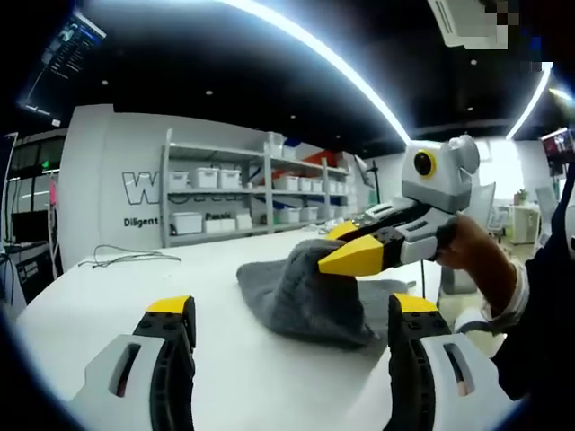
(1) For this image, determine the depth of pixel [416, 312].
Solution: 7.7 centimetres
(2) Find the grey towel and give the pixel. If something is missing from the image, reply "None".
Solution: [301, 291]
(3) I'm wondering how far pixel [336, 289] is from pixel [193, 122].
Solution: 356.7 centimetres
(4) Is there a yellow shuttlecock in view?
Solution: No
